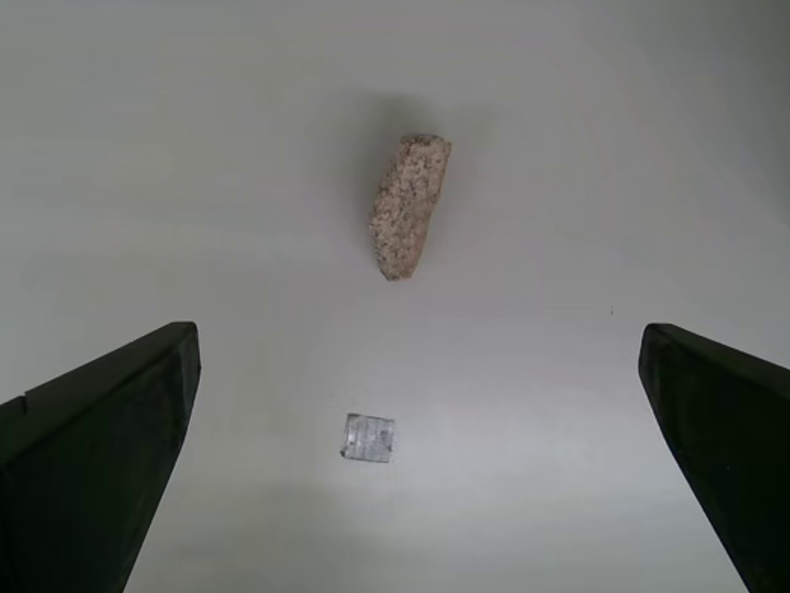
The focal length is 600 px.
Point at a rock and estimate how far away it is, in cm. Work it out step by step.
Position in the image: (409, 188)
Endpoints: (382, 275), (427, 135)
Span in pixels = sqrt((427 - 382)^2 + (275 - 135)^2) = 147 px
Actual span ≈ 6.7 cm
Depth = focal length * actual span / span in pixels = 600 * 6.7 / 147 = 27.3 cm
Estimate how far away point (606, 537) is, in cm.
31.5
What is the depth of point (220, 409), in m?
0.299
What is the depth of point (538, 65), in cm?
27.8
